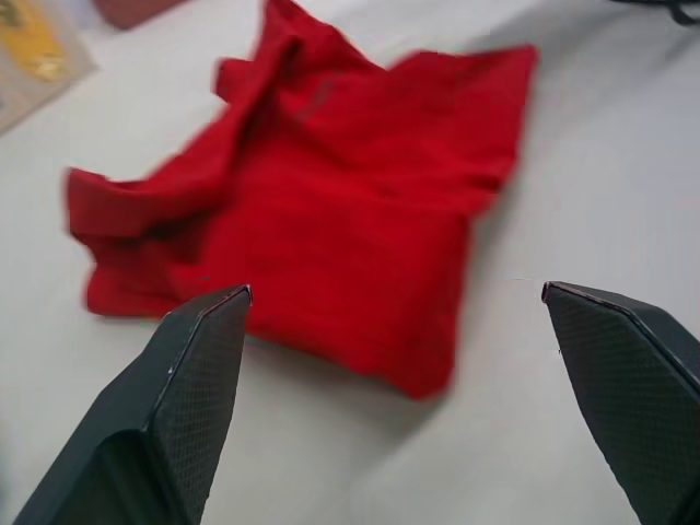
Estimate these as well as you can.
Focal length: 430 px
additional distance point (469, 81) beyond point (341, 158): 3.3cm
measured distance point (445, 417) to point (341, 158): 13.0cm
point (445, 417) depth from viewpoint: 14.1cm
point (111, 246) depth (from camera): 19.9cm
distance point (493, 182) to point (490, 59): 11.6cm
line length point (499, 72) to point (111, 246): 22.6cm
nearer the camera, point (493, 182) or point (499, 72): point (493, 182)
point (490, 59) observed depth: 25.4cm
